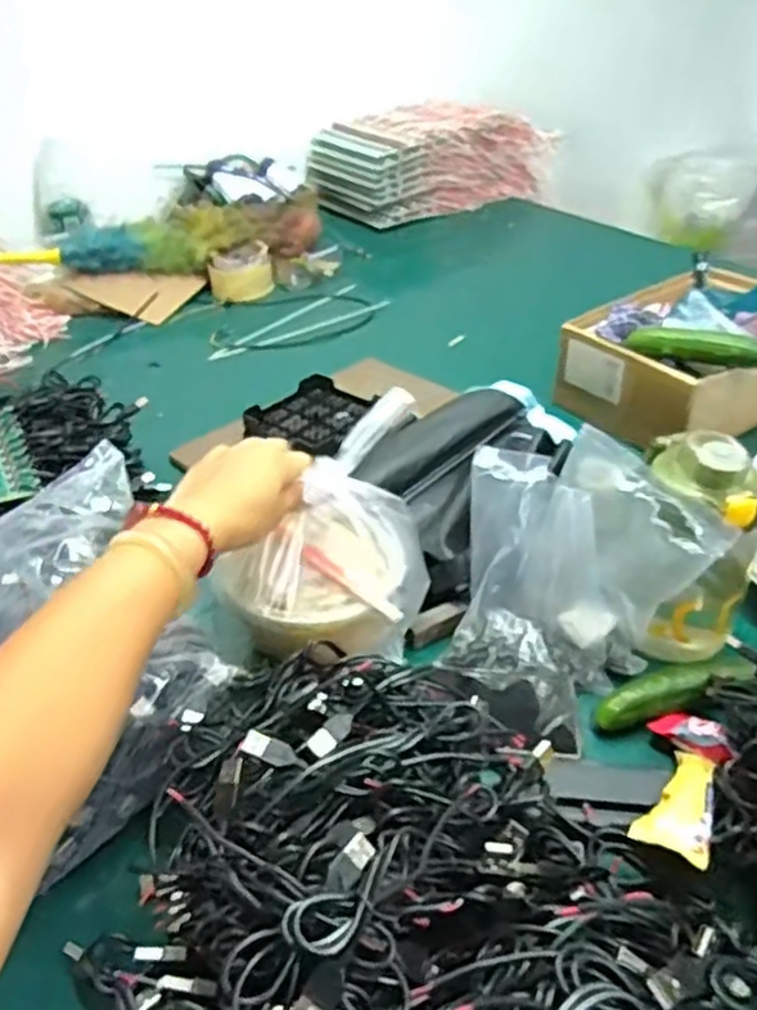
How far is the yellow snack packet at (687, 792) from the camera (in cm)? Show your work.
Opposite edges: (696, 715), (667, 851)
Physical size ≈ 8.6 cm
Size in pixels = √((696 − 667)² + (851 − 715)²) = 139 px
Focal length ≈ 800 px
Distance from the camera = focal length × physical size / size in pixels = 800 × 8.6 / 139 = 49.5 cm
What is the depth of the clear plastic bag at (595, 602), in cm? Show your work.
Opposite edges: (635, 452), (472, 677)
Physical size ≈ 20.2 cm
Size in pixels = √((635 − 472)² + (677 − 452)²) = 278 px
Distance from the camera = focal length × physical size / size in pixels = 800 × 20.2 / 278 = 58.1 cm
